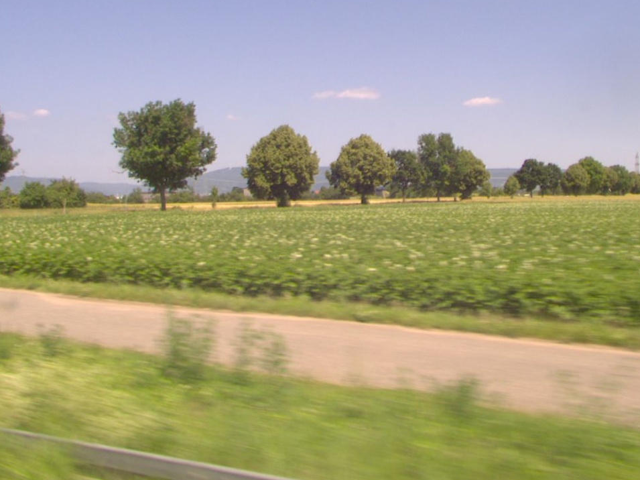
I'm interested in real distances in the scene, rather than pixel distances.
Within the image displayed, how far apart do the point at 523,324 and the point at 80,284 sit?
359 inches

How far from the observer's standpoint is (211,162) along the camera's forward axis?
78.5 metres

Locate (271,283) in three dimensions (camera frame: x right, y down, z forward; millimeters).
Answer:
(-927, 801, 12590)

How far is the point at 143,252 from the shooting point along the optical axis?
622 inches

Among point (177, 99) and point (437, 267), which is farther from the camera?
point (177, 99)

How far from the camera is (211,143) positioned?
7756 centimetres

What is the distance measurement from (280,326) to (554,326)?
360 cm

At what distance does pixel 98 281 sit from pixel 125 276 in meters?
0.84

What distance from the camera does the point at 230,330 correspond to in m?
8.91

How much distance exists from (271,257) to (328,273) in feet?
10.0

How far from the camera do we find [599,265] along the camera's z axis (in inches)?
450

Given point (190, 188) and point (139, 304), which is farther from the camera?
point (190, 188)

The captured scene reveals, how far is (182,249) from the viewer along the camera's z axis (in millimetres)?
16005

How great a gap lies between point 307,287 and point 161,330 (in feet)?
12.7

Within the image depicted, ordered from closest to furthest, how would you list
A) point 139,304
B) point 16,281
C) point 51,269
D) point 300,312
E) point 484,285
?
point 300,312 → point 484,285 → point 139,304 → point 16,281 → point 51,269

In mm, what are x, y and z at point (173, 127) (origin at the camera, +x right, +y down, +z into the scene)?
(-15871, -11745, 71386)

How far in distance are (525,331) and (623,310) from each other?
2115mm

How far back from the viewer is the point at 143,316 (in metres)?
10.2

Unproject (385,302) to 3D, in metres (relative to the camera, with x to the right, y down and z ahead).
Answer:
(1.13, 1.02, 11.34)

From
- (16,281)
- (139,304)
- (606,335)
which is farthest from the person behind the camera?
(16,281)

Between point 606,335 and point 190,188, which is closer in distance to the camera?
point 606,335

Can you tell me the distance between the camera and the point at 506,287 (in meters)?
10.2

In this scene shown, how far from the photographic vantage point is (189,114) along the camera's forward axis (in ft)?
246
